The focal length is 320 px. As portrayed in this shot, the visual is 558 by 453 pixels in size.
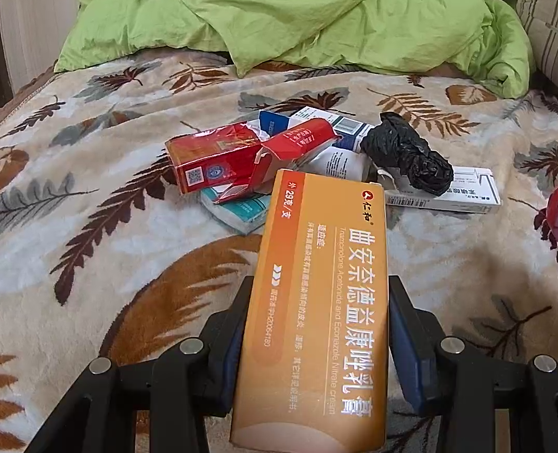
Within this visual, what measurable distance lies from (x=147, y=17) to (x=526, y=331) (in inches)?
27.14

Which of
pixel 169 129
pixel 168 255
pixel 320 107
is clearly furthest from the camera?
pixel 320 107

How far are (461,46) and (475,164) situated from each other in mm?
427

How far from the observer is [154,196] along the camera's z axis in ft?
0.834

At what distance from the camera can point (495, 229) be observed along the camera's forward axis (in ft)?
0.730

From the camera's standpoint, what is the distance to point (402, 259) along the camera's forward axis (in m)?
0.207

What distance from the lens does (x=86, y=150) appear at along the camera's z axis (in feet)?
0.969

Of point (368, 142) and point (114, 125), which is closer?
point (368, 142)

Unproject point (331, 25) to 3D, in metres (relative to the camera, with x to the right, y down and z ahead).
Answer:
(0.090, -0.384, 0.521)

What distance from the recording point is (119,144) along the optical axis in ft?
1.005

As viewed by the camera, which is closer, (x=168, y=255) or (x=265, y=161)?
(x=265, y=161)

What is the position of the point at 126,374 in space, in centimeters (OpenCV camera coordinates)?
(-4.3, 4.1, 7.4)

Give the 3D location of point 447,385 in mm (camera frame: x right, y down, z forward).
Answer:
(40, 41, 64)

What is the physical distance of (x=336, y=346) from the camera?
9.0 cm

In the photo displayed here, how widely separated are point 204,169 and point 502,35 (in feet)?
2.427

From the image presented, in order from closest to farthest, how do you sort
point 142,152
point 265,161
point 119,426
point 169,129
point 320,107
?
1. point 119,426
2. point 265,161
3. point 142,152
4. point 169,129
5. point 320,107

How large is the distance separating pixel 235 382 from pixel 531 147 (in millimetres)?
474

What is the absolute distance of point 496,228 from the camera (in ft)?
0.738

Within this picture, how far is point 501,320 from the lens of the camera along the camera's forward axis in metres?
0.159

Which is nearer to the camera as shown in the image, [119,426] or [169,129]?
[119,426]

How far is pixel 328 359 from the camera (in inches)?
3.45

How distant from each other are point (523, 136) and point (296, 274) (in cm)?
43.4

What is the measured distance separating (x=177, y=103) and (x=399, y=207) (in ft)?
1.014
